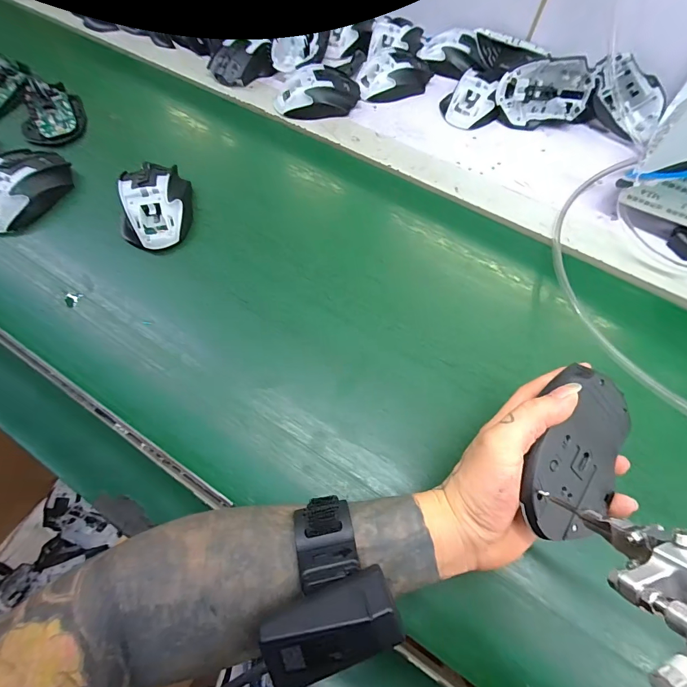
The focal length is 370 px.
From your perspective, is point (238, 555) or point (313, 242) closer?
point (238, 555)

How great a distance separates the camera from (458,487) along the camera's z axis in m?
0.231

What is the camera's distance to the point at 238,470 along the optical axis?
12.10 inches

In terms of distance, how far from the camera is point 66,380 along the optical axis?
339 mm

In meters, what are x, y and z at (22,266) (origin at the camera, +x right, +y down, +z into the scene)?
(-0.347, -0.083, 0.396)

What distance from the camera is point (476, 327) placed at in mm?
383

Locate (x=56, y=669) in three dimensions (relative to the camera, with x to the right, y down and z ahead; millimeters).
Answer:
(-130, 148, 166)

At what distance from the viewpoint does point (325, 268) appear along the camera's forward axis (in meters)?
0.395

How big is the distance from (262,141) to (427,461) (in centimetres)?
43.4

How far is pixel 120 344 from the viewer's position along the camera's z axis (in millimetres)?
356

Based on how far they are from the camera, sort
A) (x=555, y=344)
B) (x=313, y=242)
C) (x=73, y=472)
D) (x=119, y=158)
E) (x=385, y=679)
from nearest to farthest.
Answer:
(x=385, y=679)
(x=73, y=472)
(x=555, y=344)
(x=313, y=242)
(x=119, y=158)

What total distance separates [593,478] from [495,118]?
474mm

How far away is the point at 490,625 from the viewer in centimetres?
26.8

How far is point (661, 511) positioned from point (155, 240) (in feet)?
1.774

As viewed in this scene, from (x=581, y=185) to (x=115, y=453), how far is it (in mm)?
579

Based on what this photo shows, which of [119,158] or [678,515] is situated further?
[119,158]

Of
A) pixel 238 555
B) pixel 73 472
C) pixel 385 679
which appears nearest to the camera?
pixel 238 555

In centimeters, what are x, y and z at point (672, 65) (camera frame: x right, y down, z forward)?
(40.5, -34.3, 45.3)

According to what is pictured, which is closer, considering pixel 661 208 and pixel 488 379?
pixel 488 379

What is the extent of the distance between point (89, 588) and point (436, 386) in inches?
11.18

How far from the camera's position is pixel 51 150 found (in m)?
0.447

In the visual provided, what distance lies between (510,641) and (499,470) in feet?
0.496

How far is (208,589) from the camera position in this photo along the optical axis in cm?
20.5
